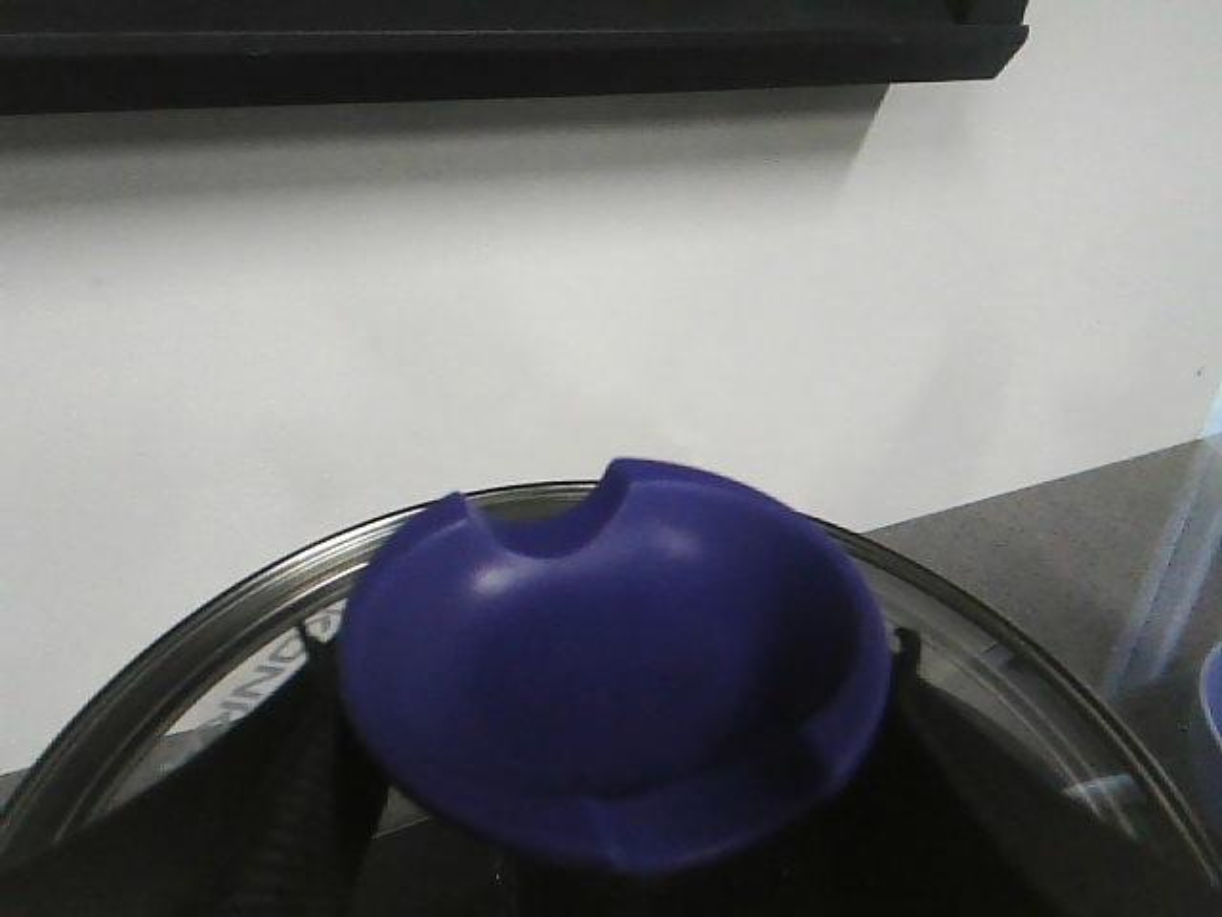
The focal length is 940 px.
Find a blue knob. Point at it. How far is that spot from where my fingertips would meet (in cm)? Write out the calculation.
Where the fingertips would meet: pixel (608, 688), depth ≈ 11.6 cm
Blue knob: pixel (625, 682), depth ≈ 10.5 cm
Forward = object depth - fingertip depth = 10.5 - 11.6 = -1.1 cm
Right of the fingertips ≈ 0.2 cm
Down from the fingertips ≈ -0.4 cm
Distance = √(forward² + right² + down²) = √((-1.1)² + 0.2² + (-0.4)²) = 1.2 cm
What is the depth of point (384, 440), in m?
0.440
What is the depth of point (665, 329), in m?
0.486
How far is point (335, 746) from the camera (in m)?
0.102
